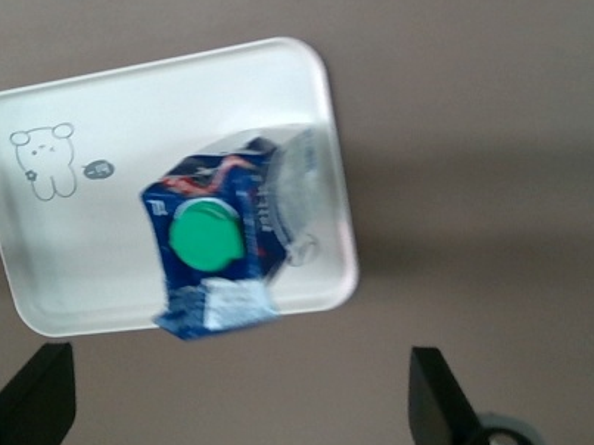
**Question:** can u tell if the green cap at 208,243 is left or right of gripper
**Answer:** Left

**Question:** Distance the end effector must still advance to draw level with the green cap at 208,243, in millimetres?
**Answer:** Roughly 115 mm

